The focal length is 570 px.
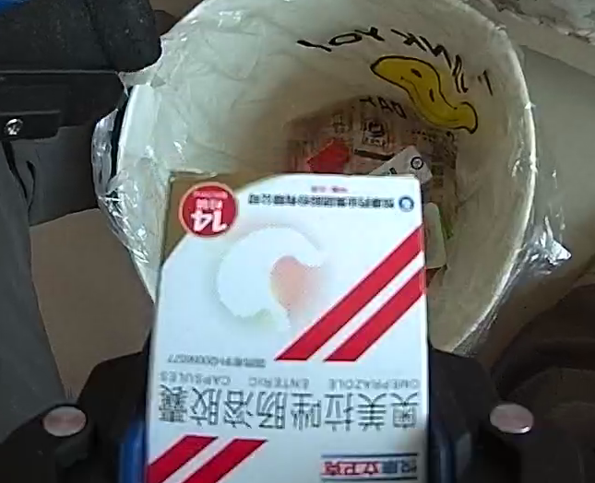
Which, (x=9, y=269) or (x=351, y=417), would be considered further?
(x=9, y=269)

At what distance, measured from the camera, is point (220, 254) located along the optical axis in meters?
0.091

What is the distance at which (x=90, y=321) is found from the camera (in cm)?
71.9

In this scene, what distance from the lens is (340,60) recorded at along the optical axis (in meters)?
0.444

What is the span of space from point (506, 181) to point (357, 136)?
0.307 metres

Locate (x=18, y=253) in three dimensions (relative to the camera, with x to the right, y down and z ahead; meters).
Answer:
(-0.165, 0.011, 0.308)

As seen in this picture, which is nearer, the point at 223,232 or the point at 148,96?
the point at 223,232

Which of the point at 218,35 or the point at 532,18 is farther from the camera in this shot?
the point at 218,35

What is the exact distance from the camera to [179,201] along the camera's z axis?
0.094m

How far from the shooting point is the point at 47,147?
34.0 cm

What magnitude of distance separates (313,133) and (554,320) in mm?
306

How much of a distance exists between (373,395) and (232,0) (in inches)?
11.83

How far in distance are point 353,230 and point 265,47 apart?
331 millimetres

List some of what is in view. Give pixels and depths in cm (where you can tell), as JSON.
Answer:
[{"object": "bin", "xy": [486, 90]}, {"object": "foam cylinder", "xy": [80, 26], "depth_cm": 13.6}]

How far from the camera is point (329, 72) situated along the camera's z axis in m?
0.468

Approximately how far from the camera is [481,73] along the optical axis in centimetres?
32.7

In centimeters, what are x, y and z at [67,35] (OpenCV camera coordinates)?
(-6.2, -5.4, 13.6)

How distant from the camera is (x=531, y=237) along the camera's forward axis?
26.9 centimetres
